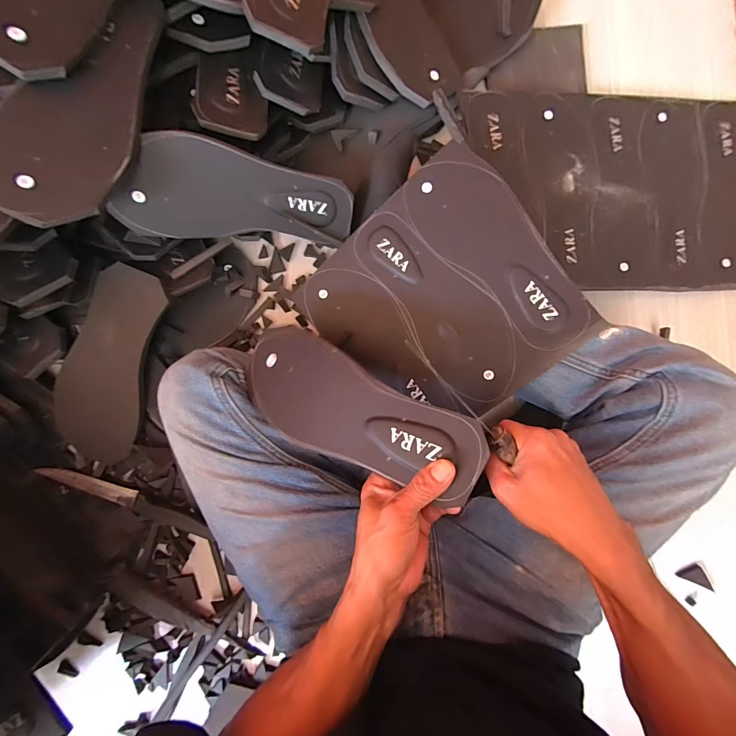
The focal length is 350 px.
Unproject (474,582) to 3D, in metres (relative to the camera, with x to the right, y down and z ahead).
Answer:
(0.109, 0.222, 0.360)

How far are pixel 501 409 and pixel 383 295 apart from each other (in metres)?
0.245

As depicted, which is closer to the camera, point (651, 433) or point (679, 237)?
point (651, 433)

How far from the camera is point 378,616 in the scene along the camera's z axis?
10.44 inches

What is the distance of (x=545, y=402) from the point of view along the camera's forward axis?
1.302 feet

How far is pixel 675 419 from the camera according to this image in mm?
326

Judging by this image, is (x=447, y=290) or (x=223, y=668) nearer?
(x=447, y=290)

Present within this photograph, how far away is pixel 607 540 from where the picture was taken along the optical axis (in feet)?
0.796

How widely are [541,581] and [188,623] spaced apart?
0.467 metres

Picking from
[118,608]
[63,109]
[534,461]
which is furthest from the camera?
[118,608]

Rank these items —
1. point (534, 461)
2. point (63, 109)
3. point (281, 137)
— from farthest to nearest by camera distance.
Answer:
point (281, 137) > point (63, 109) > point (534, 461)

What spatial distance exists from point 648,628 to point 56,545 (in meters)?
0.625

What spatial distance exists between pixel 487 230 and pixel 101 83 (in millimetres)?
400

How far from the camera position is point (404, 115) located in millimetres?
444

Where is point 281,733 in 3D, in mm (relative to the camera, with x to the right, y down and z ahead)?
(-65, 272, 260)

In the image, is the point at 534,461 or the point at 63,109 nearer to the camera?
the point at 534,461

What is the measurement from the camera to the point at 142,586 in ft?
1.559

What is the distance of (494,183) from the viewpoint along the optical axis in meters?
0.378

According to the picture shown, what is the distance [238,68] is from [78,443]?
1.654ft

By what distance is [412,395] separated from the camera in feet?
1.372

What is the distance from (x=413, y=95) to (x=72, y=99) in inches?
13.96

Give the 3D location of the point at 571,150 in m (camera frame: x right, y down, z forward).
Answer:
(0.266, -0.285, 0.456)

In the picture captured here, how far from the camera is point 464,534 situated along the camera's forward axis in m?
0.374
